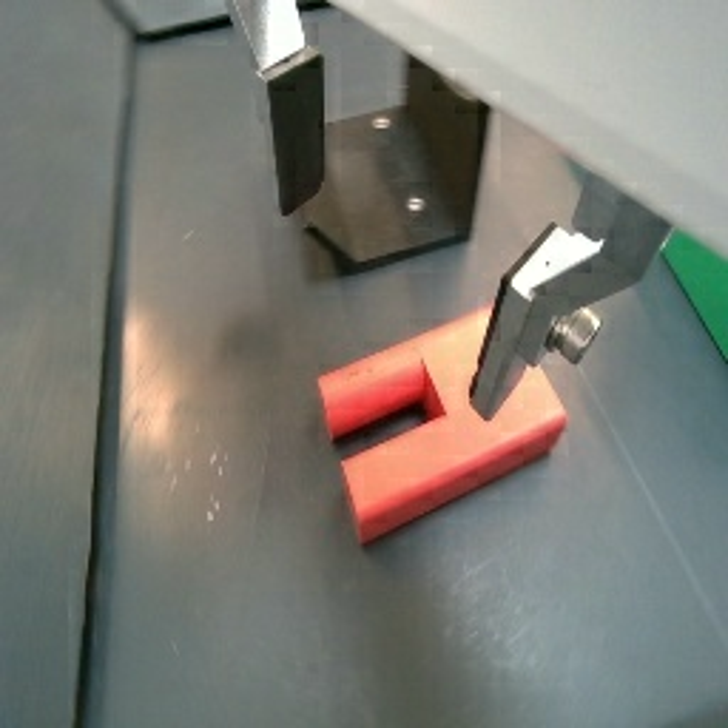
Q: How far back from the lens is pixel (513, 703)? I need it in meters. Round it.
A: 0.17 meters.
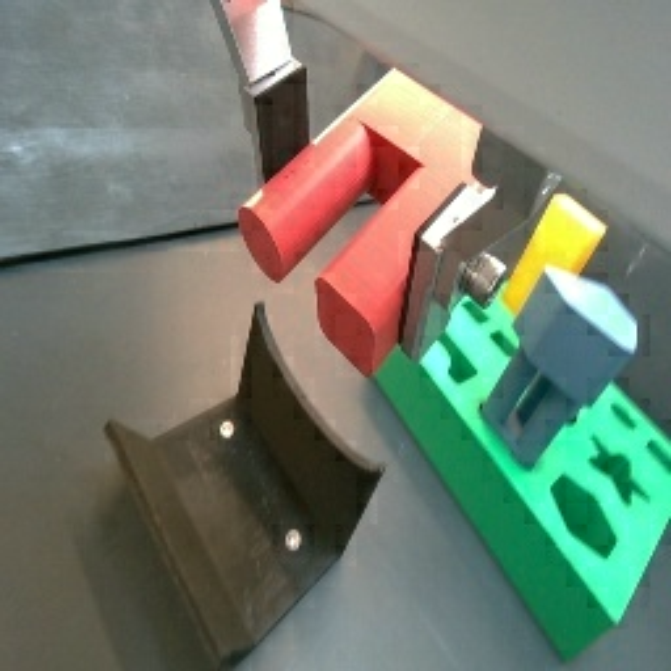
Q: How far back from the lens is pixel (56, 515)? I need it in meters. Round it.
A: 0.23 meters.
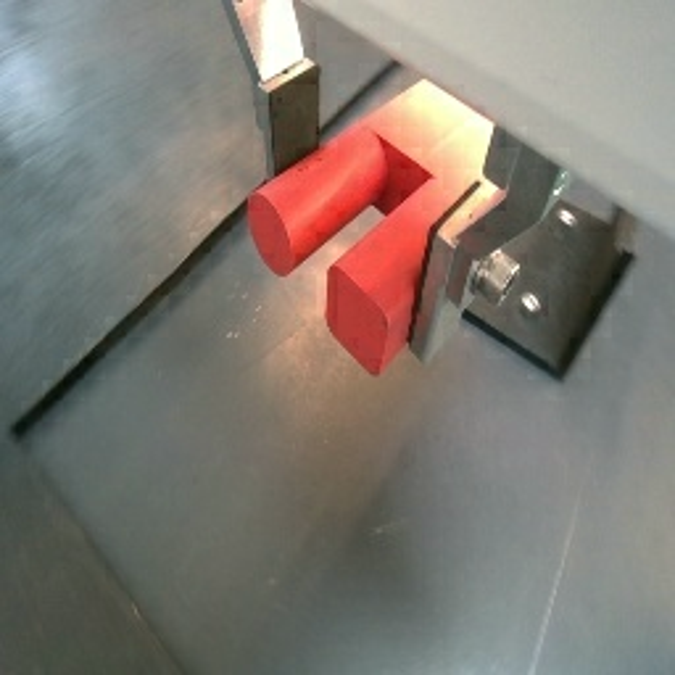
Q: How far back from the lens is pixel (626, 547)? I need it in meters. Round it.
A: 0.20 meters.
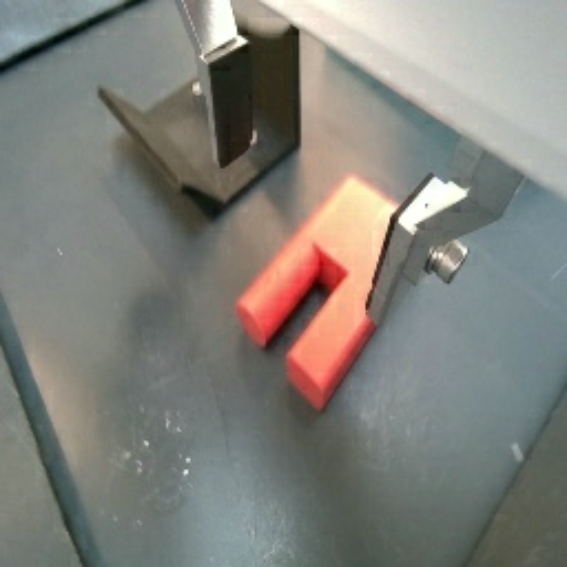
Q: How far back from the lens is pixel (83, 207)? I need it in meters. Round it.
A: 0.26 meters.
